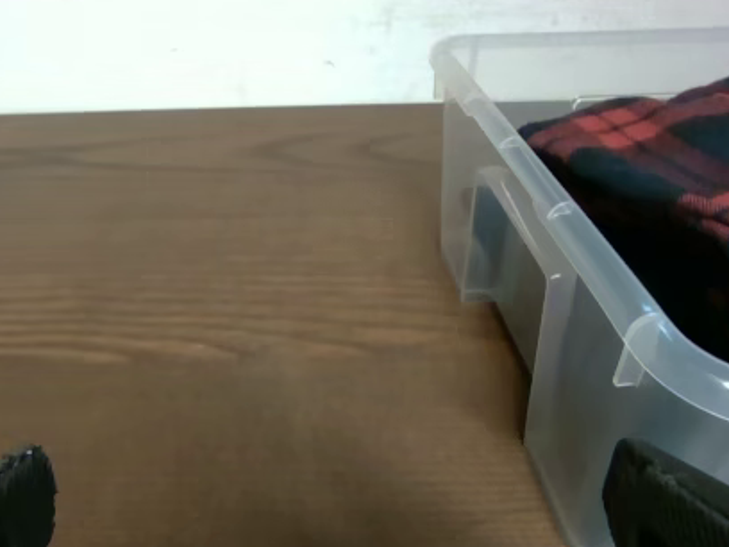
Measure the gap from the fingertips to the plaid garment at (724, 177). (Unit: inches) approx 8.0 inches
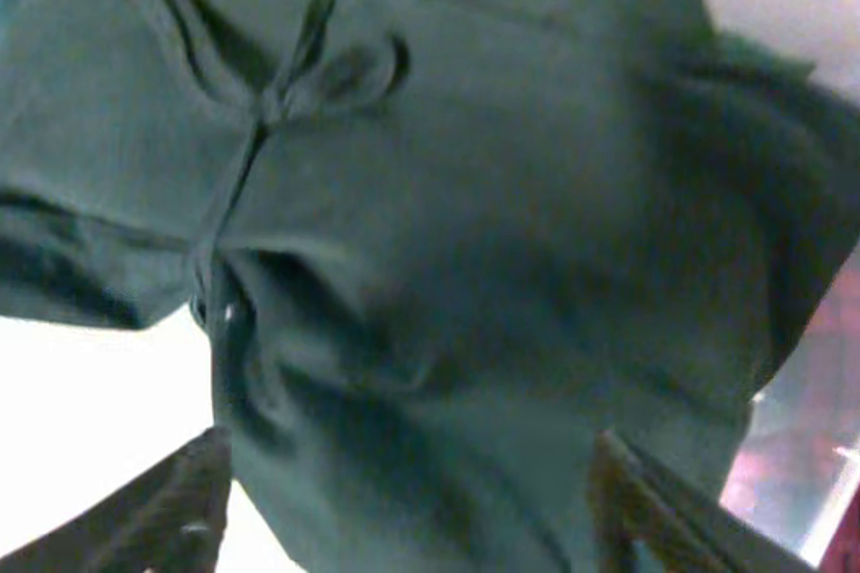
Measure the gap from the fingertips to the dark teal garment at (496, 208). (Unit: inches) approx 3.7 inches
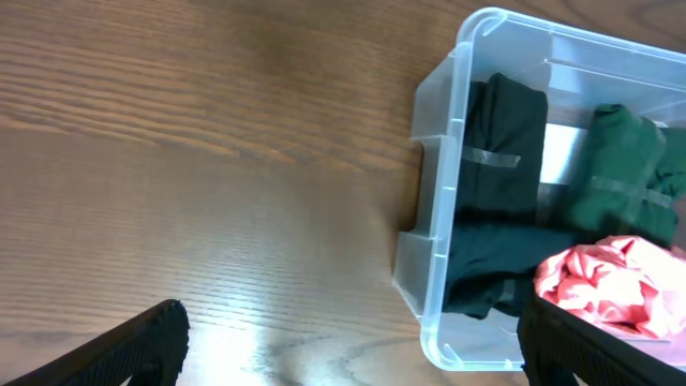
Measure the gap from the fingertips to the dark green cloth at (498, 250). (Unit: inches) approx 10.7 inches
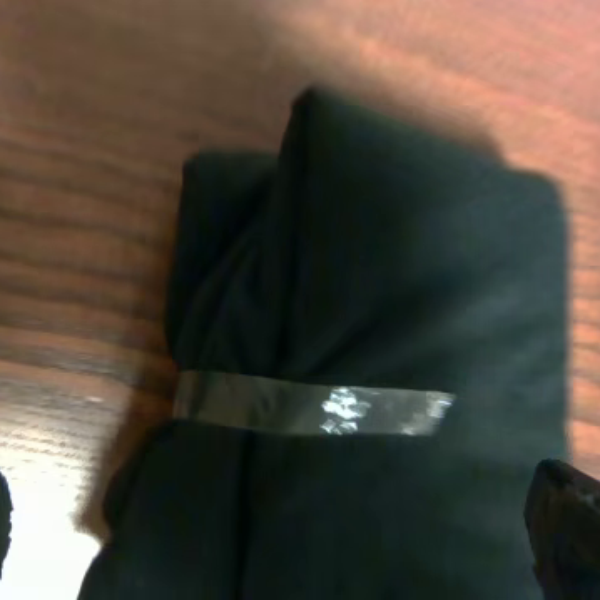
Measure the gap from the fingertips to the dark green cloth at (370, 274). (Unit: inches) approx 2.5 inches
